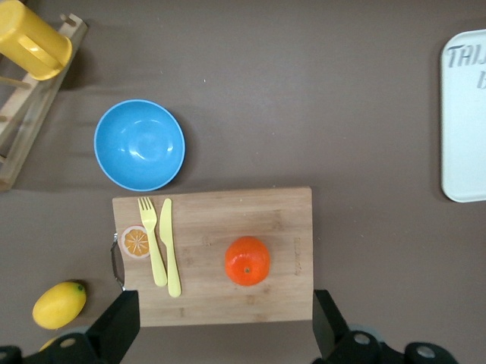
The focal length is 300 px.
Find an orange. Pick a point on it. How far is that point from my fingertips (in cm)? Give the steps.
Where the fingertips would meet: at (226, 296), depth: about 16.4 cm
Orange: at (247, 259), depth: about 44.2 cm
Forward = object depth - fingertip depth = 44.2 - 16.4 = 27.8 cm
Right of the fingertips: about 1.4 cm
Down from the fingertips: about 5.0 cm
Straight-line distance = sqrt(forward^2 + right^2 + down^2) = sqrt(27.8^2 + 1.4^2 + 5.0^2) = 28.3 cm
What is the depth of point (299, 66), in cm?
46.3
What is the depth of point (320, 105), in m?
0.47
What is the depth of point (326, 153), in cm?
48.4
